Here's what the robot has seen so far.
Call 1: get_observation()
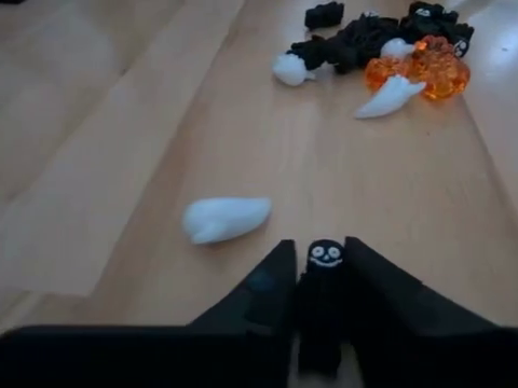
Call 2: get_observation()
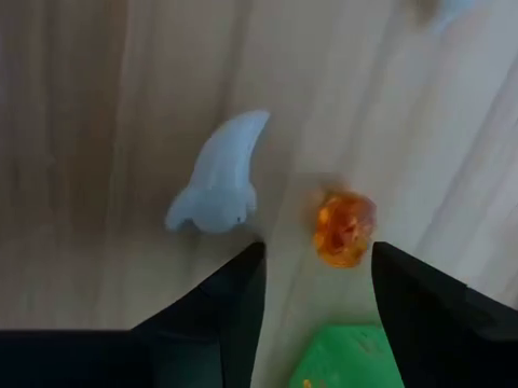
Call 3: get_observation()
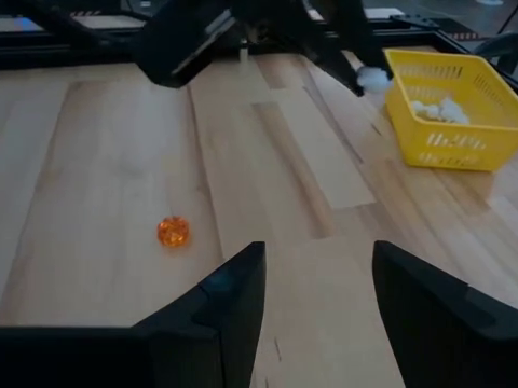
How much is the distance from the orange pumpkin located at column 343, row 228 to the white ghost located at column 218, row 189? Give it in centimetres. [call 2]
4.4cm.

